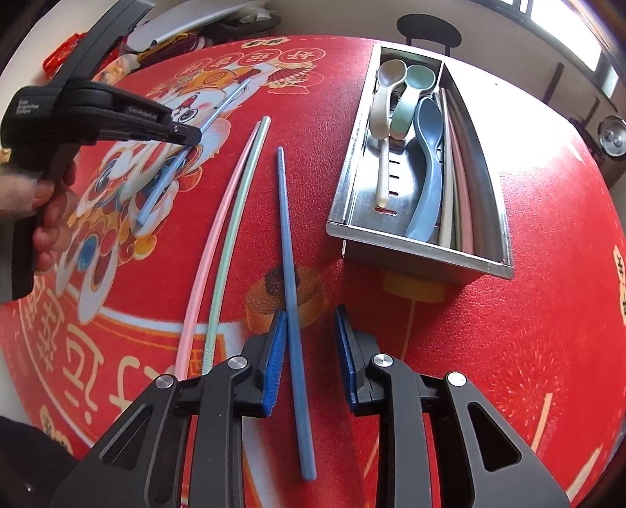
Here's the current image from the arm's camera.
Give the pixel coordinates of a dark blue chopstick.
[288, 250]

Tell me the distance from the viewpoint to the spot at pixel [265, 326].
The spot at pixel [265, 326] sits about 5.1 in away.

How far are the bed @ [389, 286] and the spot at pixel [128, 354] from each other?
The camera can't see the bed from here.

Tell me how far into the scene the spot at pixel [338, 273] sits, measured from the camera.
Roughly 5.4 in from the viewpoint.

